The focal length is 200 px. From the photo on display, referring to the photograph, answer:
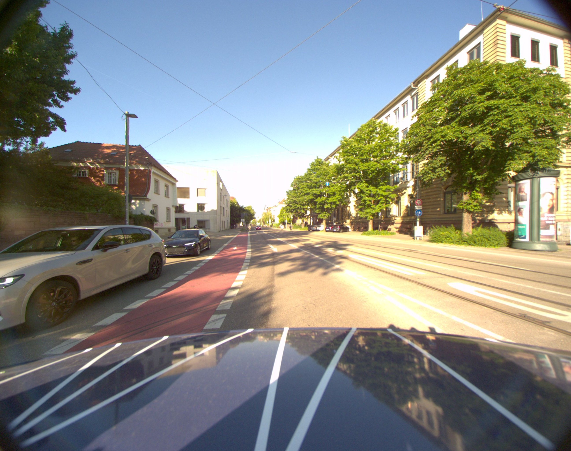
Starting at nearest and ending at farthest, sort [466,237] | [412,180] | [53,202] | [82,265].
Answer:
1. [82,265]
2. [53,202]
3. [466,237]
4. [412,180]

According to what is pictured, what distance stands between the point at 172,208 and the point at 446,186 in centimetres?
3423

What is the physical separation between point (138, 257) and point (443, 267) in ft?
32.8

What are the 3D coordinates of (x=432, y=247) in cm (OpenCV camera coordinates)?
(1027, 139, 1410)

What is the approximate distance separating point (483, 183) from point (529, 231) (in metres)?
3.63

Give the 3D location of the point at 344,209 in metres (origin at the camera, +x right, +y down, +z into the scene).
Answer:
(12.97, -4.17, 45.01)

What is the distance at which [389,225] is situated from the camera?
100 ft

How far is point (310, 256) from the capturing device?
10169 mm

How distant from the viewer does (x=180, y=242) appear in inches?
399

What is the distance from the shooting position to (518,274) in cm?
637

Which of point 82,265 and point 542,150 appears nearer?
point 82,265

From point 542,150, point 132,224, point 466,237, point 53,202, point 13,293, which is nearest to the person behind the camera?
point 13,293

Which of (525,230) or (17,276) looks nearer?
(17,276)

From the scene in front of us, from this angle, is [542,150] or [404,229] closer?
[542,150]

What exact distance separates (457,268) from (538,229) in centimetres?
842

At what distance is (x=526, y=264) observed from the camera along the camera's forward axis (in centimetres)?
812

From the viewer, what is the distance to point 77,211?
43.4 feet

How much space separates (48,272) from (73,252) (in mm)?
2061

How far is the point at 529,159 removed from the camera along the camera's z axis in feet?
35.7

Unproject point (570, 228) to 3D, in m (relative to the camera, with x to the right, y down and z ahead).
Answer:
(21.09, 0.02, 14.89)

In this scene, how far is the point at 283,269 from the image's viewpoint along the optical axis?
24.9ft

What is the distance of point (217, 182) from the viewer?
44.1m

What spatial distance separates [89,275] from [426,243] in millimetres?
19889
